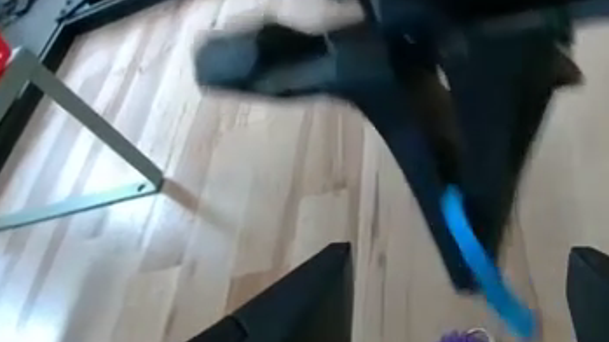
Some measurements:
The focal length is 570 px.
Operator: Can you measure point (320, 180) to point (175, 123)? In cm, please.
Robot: 19.1 cm
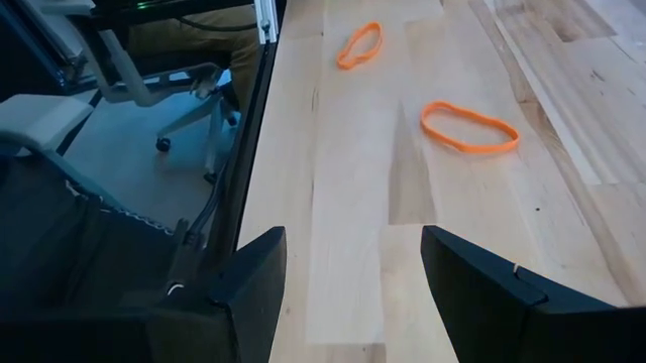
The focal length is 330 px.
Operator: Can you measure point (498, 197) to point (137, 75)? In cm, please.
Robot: 122.4 cm
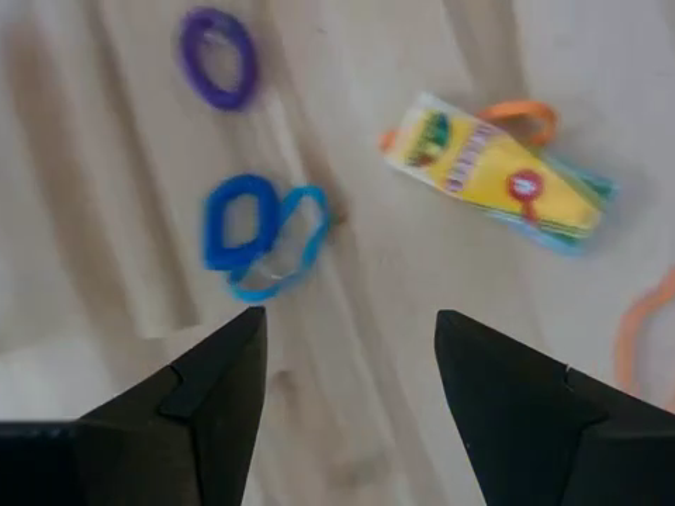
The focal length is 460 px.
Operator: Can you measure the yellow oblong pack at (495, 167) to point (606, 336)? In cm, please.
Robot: 9.5 cm
